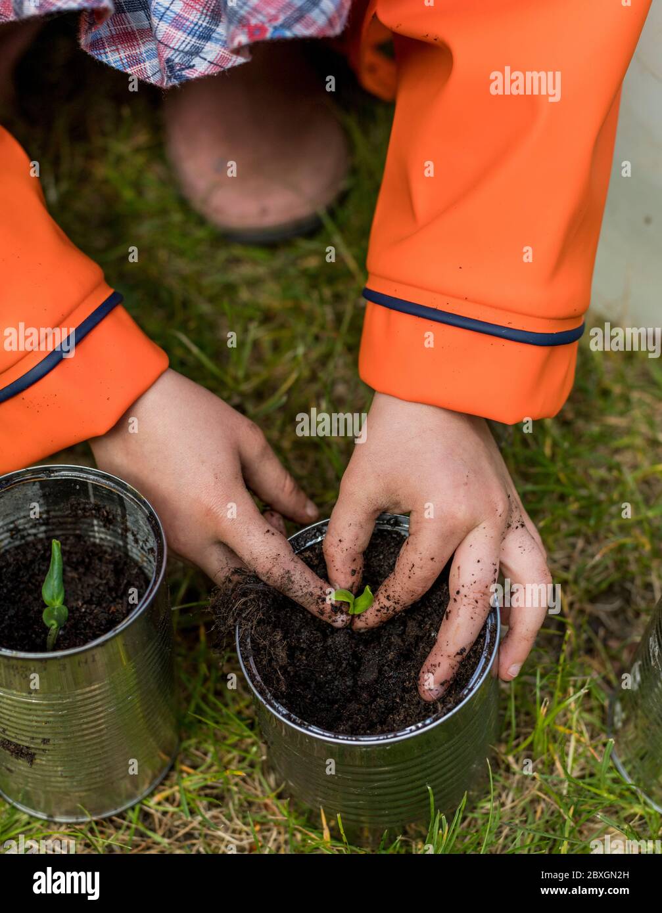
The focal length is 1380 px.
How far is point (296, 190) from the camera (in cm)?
68.5
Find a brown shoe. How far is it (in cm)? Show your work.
Position in the image: (259, 145)
Edge pixels: (252, 50), (277, 240)
Span in the image = √((277 − 252)² + (240 − 50)²) = 192 px
True span ≈ 9.6 cm
Distance from the camera = focal length × true span / span in the image = 1380 × 9.6 / 192 = 69.0 cm
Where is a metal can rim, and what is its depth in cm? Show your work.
Position in the image: (383, 737)
Edge pixels: (242, 669), (495, 658)
Span in the image = √((495 − 242)² + (669 − 658)²) = 253 px
True span ≈ 8.2 cm
Distance from the camera = focal length × true span / span in the image = 1380 × 8.2 / 253 = 44.7 cm
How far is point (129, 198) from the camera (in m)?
0.71
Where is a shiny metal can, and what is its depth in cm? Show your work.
Position in the image: (382, 758)
Edge pixels: (261, 730), (489, 749)
Span in the image = √((489 − 261)² + (749 − 730)²) = 229 px
True span ≈ 7.6 cm
Distance from the camera = focal length × true span / span in the image = 1380 × 7.6 / 229 = 45.8 cm
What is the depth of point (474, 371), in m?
0.45
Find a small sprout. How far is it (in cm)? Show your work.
Position in the image: (54, 596)
Edge pixels: (52, 649), (55, 538)
Span in the image = √((55 − 52)² + (649 − 538)²) = 111 px
True span ≈ 3.6 cm
Distance from the camera = focal length × true span / span in the image = 1380 × 3.6 / 111 = 44.8 cm
